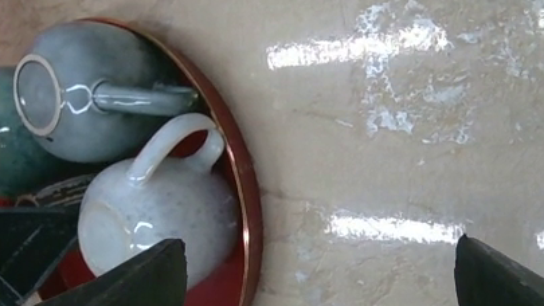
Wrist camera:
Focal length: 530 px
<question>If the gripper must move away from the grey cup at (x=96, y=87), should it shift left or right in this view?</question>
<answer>right</answer>
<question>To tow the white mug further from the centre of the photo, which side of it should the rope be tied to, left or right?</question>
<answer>left</answer>
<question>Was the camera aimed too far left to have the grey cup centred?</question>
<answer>no</answer>
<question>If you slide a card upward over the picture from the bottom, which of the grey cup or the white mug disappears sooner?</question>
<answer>the white mug</answer>
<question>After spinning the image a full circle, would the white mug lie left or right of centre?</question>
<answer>left</answer>
